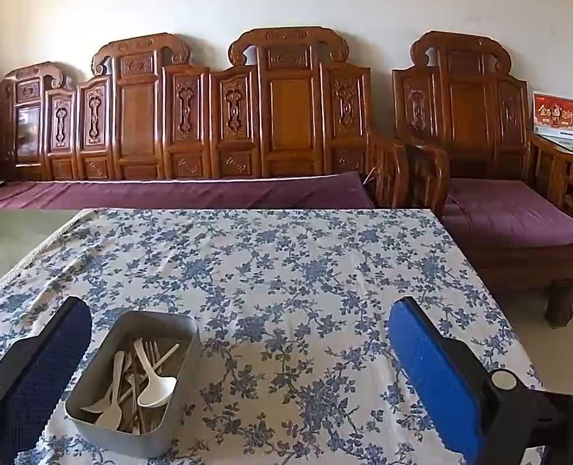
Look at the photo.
Does the armchair at (499, 179) appear closer to the camera than the white spoon at (156, 388) in this picture?
nope

What depth does the camera see the grey metal tin at (138, 439) at? Answer in a sentence.
The depth is 0.32 m.

Not the pixel distance, the real one: how far is the armchair at (499, 179) from the white spoon at (156, 388)? Tell me briefly.
Approximately 1.59 m.

When you look at this photo, can you tell me which of the two, the blue-flowered cloth at (302, 275) or the surface at (273, 19), is positioned farther away from the camera that took it? Tell me briefly.
the surface at (273, 19)

Tell me how far into the scene the surface at (518, 188) sits, measured from the camera. Tell me briefly.
About 1.33 m from the camera.

Determine whether the surface at (303, 151) is located at a distance greater than 3 m from the camera.
nope

Which lies at the greater depth: the surface at (446, 332) or the surface at (309, 95)? Tell me briefly.
Farther: the surface at (309, 95)

What's the as-the-crow-flies distance from the grey metal tin at (138, 439) to the blue-flowered cloth at (302, 275)? Answer in a sentence.
I'd say 0.43 m.

